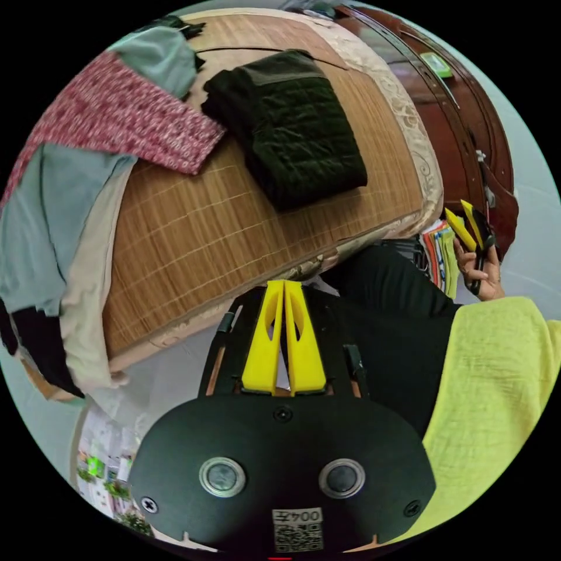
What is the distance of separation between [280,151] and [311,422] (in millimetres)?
320

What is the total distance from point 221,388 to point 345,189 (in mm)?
375

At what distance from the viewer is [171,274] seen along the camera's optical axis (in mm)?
258

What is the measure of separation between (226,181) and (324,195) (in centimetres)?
18.5

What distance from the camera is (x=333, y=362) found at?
68mm

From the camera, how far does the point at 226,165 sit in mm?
250

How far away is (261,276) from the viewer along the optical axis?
322 mm

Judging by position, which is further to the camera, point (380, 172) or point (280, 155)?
point (380, 172)

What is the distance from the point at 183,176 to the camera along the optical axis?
225 millimetres

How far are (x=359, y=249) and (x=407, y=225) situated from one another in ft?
1.10

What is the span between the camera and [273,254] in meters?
0.32

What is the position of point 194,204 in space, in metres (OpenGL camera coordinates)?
(-0.156, 0.143, -0.247)

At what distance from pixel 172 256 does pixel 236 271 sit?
0.400 ft

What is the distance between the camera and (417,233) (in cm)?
61.0

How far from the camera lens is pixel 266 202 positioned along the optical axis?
11.64 inches

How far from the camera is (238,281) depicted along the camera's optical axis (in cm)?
30.5

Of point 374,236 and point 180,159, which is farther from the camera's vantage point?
point 374,236

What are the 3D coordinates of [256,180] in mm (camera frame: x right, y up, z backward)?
(-49, 198, -271)

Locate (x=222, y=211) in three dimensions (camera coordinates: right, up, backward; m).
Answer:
(-0.109, 0.134, -0.270)

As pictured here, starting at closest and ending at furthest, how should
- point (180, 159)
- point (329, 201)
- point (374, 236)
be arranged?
1. point (180, 159)
2. point (329, 201)
3. point (374, 236)

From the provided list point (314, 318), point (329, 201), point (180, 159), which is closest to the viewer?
point (314, 318)

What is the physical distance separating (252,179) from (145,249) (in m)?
0.24
